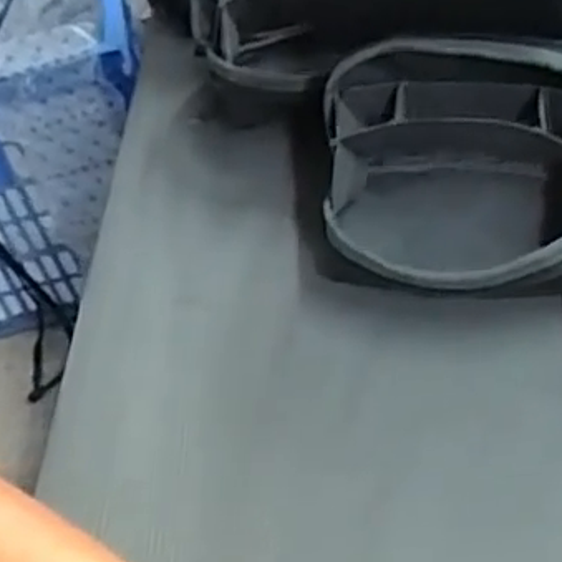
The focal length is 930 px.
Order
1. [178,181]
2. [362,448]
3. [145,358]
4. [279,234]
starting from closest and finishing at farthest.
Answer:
[362,448]
[145,358]
[279,234]
[178,181]

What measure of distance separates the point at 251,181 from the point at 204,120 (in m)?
0.102

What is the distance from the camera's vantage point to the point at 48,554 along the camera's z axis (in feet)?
0.753

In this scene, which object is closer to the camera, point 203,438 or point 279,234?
point 203,438

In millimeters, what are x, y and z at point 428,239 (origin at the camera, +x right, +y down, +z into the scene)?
(91, -26, 568)

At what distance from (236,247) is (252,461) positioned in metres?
0.162

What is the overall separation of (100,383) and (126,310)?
5.6 centimetres

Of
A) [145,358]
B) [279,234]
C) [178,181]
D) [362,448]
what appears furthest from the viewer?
[178,181]

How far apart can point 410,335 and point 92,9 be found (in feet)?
5.640

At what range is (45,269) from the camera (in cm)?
182.7

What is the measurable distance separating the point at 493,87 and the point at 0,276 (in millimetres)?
1488

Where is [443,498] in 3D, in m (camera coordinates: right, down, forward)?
(0.078, 0.105, 0.443)

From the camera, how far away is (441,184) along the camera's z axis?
54.1 centimetres

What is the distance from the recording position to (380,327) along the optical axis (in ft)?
1.703

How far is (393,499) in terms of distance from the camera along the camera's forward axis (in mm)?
451

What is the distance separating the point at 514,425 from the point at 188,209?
27.5 cm

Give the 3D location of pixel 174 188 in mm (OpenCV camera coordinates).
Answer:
(-71, -64, 652)

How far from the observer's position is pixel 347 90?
54.0cm

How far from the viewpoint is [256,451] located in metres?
0.483

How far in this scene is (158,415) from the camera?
50.5 centimetres

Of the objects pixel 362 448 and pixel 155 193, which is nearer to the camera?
pixel 362 448

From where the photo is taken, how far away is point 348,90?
539 mm
